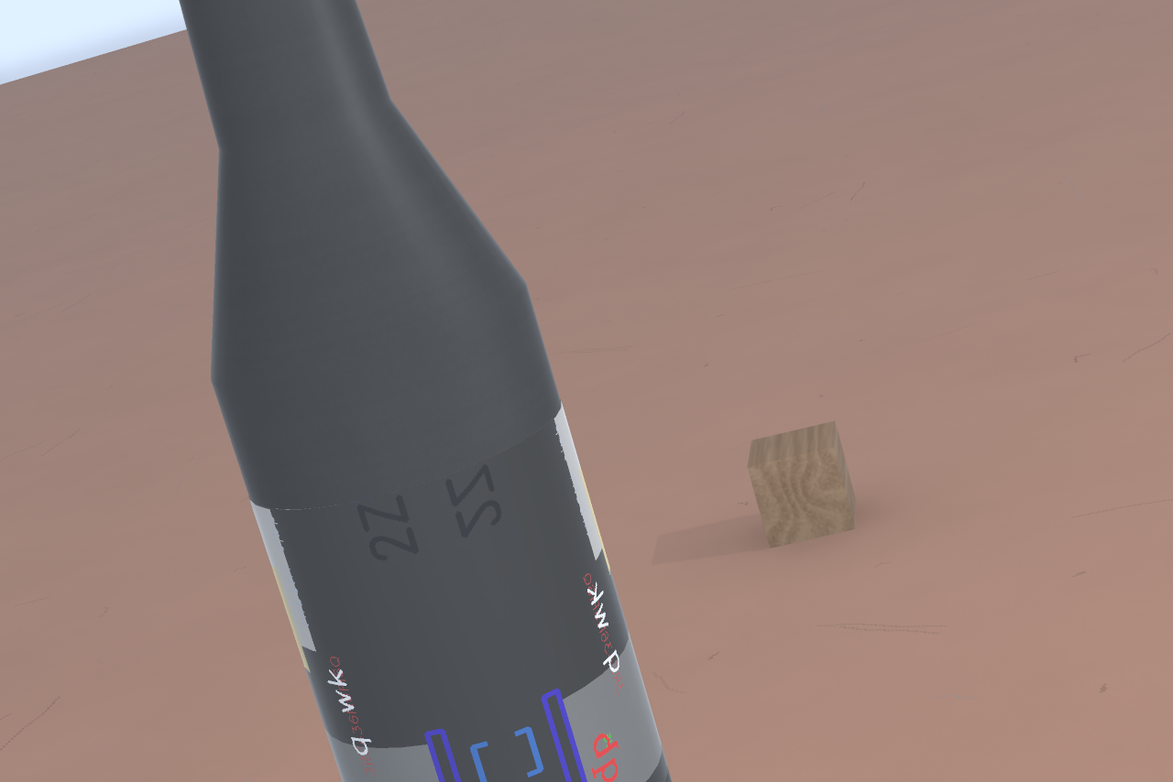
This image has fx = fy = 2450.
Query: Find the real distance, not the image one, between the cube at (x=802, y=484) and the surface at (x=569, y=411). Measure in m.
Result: 0.226 m.
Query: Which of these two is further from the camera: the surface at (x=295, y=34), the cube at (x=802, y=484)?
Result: The cube at (x=802, y=484).
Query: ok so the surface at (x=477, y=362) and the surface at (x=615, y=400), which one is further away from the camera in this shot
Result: The surface at (x=615, y=400).
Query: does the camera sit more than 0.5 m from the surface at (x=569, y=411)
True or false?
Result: True.
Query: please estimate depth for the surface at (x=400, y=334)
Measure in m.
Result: 0.420 m.
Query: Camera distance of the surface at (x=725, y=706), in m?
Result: 0.596 m.
